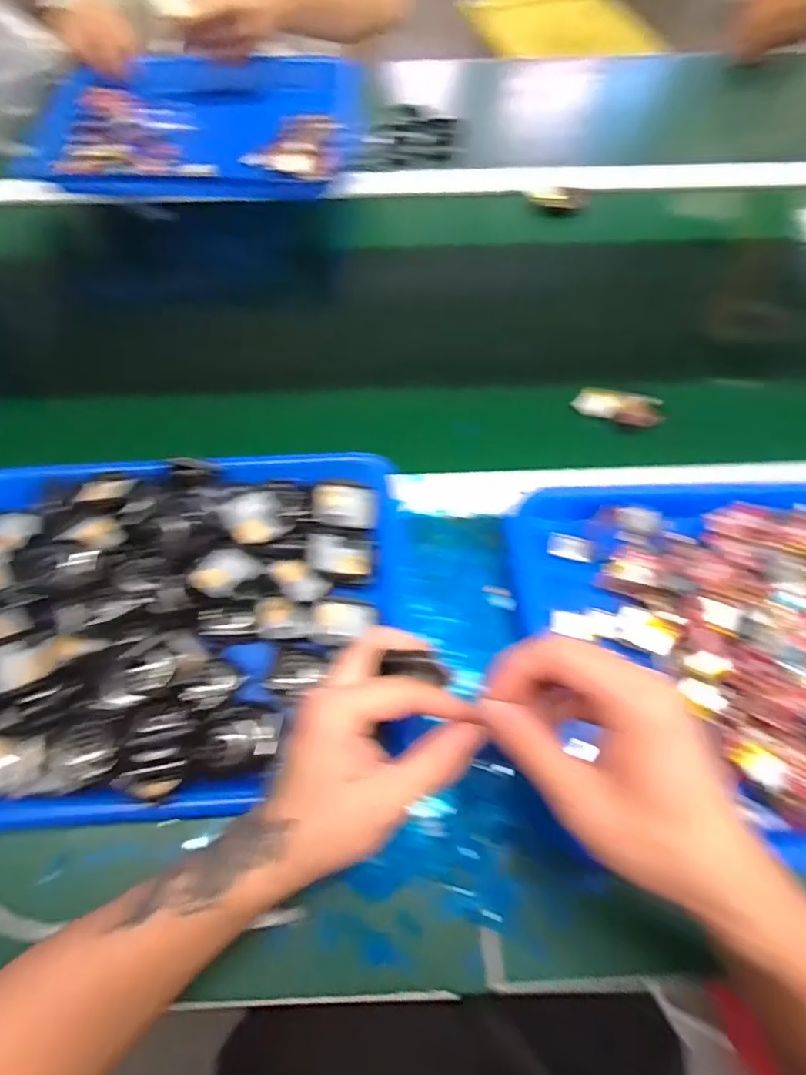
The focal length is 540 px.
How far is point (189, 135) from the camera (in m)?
0.581
